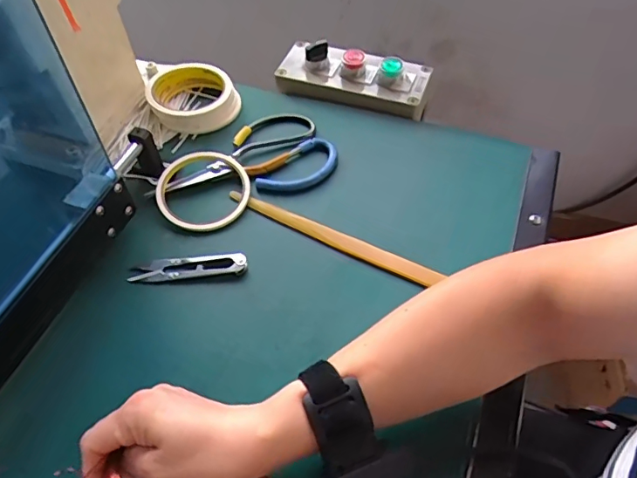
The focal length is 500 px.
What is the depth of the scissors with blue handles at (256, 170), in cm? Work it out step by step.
Endpoints: (170, 182), (323, 180)
True size ≈ 16.0 cm
Size in pixels = sqrt((323 - 170)^2 + (182 - 180)^2) = 153 px
Distance = focal length * true size / size in pixels = 500 * 16.0 / 153 = 52.3 cm
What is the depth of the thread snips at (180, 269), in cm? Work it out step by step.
Endpoints: (128, 277), (247, 265)
True size ≈ 10.6 cm
Size in pixels = sqrt((247 - 128)^2 + (277 - 265)^2) = 120 px
Distance = focal length * true size / size in pixels = 500 * 10.6 / 120 = 44.2 cm
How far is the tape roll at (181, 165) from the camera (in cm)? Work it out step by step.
Endpoints: (155, 191), (250, 191)
True size ≈ 9.3 cm
Size in pixels = 250 - 155 = 95 px
Distance = focal length * true size / size in pixels = 500 * 9.3 / 95 = 48.9 cm
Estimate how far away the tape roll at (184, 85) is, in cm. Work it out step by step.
Endpoints: (145, 98), (241, 98)
True size ≈ 10.7 cm
Size in pixels = 241 - 145 = 96 px
Distance = focal length * true size / size in pixels = 500 * 10.7 / 96 = 55.7 cm
